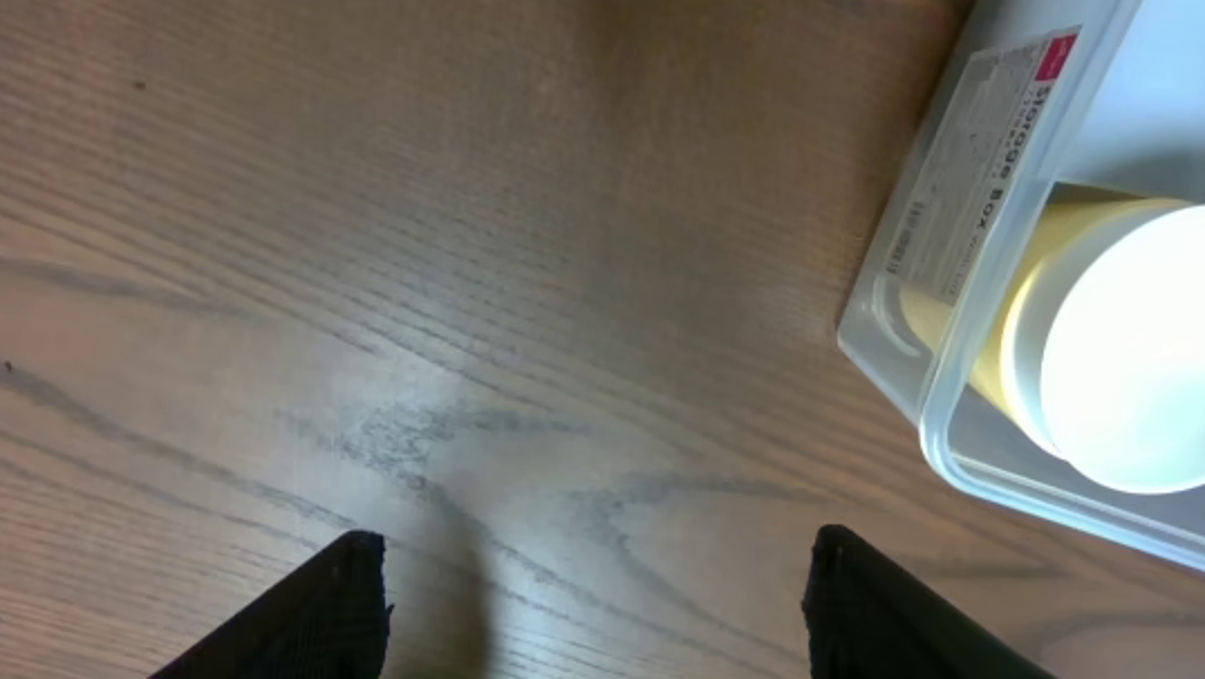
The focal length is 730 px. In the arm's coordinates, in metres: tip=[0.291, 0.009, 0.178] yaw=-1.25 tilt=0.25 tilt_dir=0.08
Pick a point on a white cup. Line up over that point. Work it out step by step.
White cup: at (1172, 341)
Spot straight below the gripper: (547, 291)
Error right in the image ≈ 0.160 m
Error up in the image ≈ 0.007 m (as if seen from straight overhead; perspective puts the point's pixel below the landing spot)
Image right, in the arm's axes = (cos(yaw), sin(yaw)) = (cos(-1.25), sin(-1.25)) = (0.315, -0.949)
Image up, in the arm's axes = (-sin(yaw), cos(yaw)) = (0.949, 0.315)
Move = error right * image right + error up * image up = 0.160 * (0.315, -0.949) + 0.007 * (0.949, 0.315) = (0.057, -0.150) m
New position = tip + move = (0.291, 0.009) + (0.057, -0.150) = (0.348, -0.141) m
Distance to move = sqrt(0.057^2 + (-0.150)^2) = 0.160 m
Lined up before the move (within 0.02 m)? 0.160 >= 0.02, so no
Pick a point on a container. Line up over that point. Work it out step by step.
Container: at (979, 151)
Spot straight below the gripper: (547, 291)
Error right in the image ≈ 0.129 m
Error up in the image ≈ 0.055 m
Image right, in the arm's axes = (cos(yaw), sin(yaw)) = (cos(-1.25), sin(-1.25)) = (0.315, -0.949)
Image up, in the arm's axes = (-sin(yaw), cos(yaw)) = (0.949, 0.315)
Move = error right * image right + error up * image up = 0.129 * (0.315, -0.949) + 0.055 * (0.949, 0.315) = (0.093, -0.105) m
New position = tip + move = (0.291, 0.009) + (0.093, -0.105) = (0.384, -0.096) m
Distance to move = sqrt(0.093^2 + (-0.105)^2) = 0.140 m
Lined up before the move (within 0.02 m)? 0.140 >= 0.02, so no
